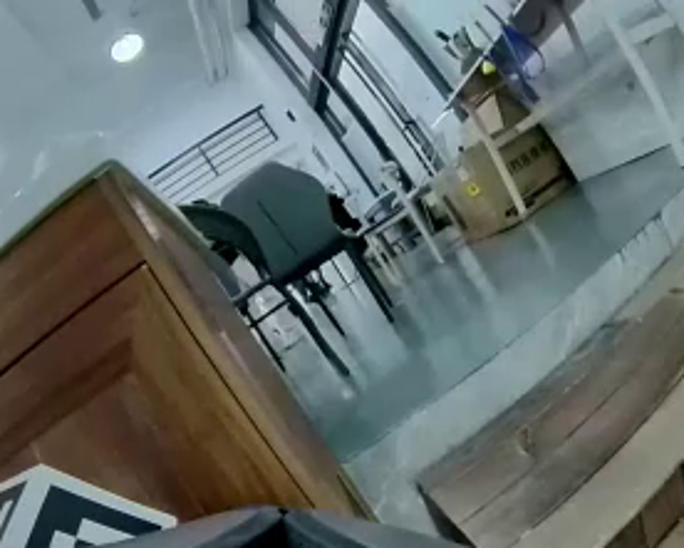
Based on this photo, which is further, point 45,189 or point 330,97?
point 330,97

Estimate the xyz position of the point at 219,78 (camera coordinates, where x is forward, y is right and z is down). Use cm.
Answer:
(629.2, -210.9, -359.9)

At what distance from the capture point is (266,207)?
145.5cm

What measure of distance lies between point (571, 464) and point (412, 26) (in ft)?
11.728

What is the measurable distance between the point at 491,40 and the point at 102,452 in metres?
1.767

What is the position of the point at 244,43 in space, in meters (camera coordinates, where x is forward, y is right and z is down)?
(5.506, -1.452, -3.727)

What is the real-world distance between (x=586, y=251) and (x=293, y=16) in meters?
4.992

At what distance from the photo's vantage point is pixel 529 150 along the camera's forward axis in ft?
6.771

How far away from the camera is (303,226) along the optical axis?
4.830ft

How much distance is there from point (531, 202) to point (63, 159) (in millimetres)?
2227

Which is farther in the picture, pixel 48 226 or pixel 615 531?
pixel 615 531

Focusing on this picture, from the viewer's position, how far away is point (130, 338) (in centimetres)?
22.1

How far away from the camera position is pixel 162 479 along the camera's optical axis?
216 mm

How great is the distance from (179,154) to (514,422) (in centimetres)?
670.7

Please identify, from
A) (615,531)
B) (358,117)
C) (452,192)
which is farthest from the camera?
(358,117)

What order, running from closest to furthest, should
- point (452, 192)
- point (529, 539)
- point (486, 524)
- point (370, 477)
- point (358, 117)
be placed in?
point (529, 539)
point (486, 524)
point (370, 477)
point (452, 192)
point (358, 117)

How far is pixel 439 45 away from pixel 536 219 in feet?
6.611

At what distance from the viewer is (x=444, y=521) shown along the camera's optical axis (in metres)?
0.517

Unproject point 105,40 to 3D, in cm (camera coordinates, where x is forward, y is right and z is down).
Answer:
(461.5, -338.6, -364.9)

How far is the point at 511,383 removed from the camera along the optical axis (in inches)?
26.91

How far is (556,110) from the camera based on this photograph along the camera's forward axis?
1.898 metres

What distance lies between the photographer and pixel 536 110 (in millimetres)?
1836
